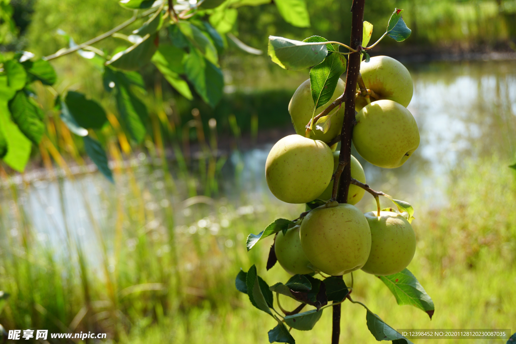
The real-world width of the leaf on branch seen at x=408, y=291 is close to 1.3 in.
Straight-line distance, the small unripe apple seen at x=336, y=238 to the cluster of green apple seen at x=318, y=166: 2.7 in.
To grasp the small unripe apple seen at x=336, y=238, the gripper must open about 2.7 in.
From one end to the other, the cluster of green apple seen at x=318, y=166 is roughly 8.0 in.
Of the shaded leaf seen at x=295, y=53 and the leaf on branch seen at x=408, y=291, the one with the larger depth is the leaf on branch.
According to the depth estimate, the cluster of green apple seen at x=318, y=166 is 19.0 in from the camera.
